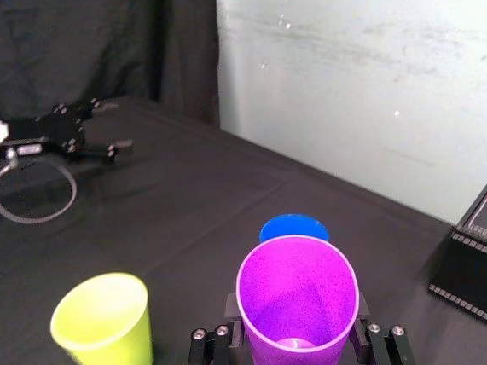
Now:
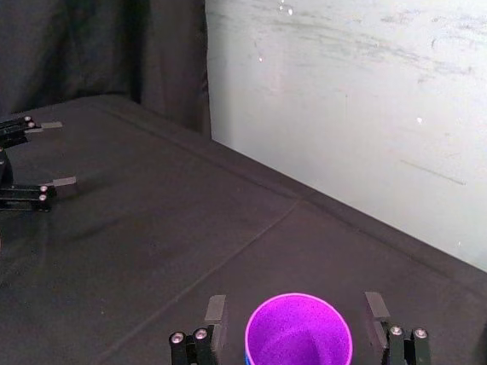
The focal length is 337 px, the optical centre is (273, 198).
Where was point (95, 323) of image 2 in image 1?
[146, 247]
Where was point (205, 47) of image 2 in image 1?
[216, 55]
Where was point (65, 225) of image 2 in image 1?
[112, 188]
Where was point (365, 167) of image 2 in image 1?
[353, 156]
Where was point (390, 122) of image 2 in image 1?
[372, 116]
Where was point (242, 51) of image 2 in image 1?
[247, 59]
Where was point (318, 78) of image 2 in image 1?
[312, 80]
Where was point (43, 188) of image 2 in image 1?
[110, 147]
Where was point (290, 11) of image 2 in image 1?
[288, 25]
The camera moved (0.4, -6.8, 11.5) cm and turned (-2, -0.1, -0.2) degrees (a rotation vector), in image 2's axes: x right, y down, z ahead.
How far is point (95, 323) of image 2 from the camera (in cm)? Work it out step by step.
In image 1: (146, 247)
Lens distortion: small
Without the rotation = (146, 247) rotated by (2, 0.1, 0.2) degrees = (147, 235)
Disparity in y = 235 - 323 = -88 px
Pixels from centre = 235 - 198 = 37 px
Depth = (focal length * move down - pixels from centre * move ahead) / disparity = (337 * (-6.8) - 37 * 11.5) / (-88) = (-2291.6 - 425.5) / (-88) = -2717.1 / (-88) = 30.9 cm
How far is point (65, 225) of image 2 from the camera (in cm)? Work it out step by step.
In image 1: (112, 188)
Lens distortion: small
Without the rotation = (112, 188) rotated by (2, 0.1, 0.2) degrees = (113, 176)
Disparity in y = 176 - 225 = -49 px
Pixels from centre = 176 - 198 = -22 px
Depth = (focal length * move down - pixels from centre * move ahead) / disparity = (337 * (-6.8) - (-22) * 11.5) / (-49) = (-2291.6 - (-253)) / (-49) = -2038.6 / (-49) = 41.6 cm
